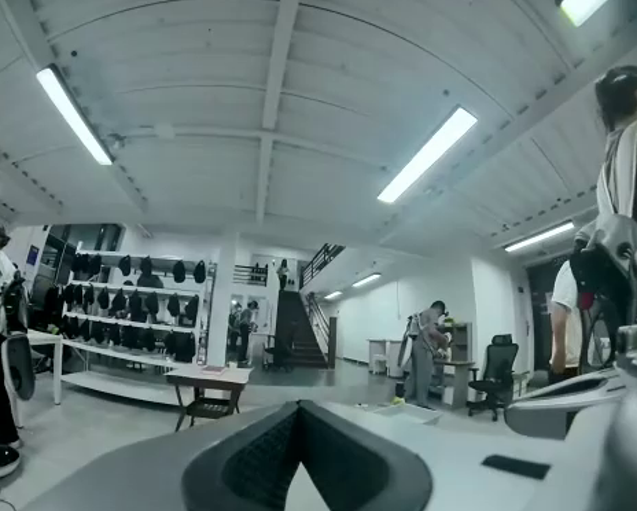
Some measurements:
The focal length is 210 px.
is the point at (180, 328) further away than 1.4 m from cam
yes
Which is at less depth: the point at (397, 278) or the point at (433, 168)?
point at (433, 168)
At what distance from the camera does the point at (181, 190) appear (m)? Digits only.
2.52
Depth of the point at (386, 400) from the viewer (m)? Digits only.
2.80
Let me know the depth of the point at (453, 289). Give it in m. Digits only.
3.21
